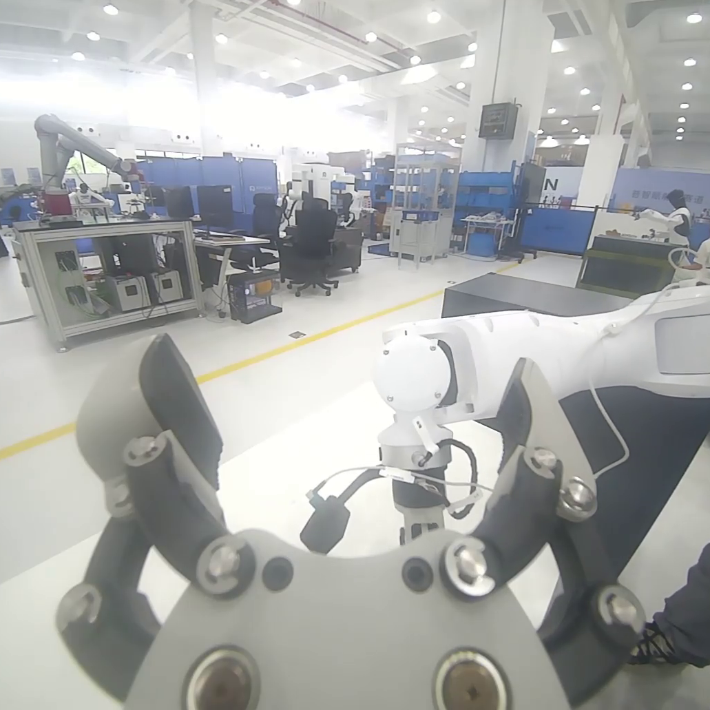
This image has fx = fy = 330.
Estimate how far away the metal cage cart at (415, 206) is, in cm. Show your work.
Real size ≈ 109.1 cm
Opposite edges: (391, 204), (453, 211)
Size in the image = √((453 − 391)² + (211 − 204)²) = 62 px
Distance from the camera = focal length × real size / size in the image = 330 × 109.1 / 62 = 580.7 cm
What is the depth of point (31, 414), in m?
1.845
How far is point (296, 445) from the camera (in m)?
0.752
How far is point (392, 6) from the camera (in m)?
5.273
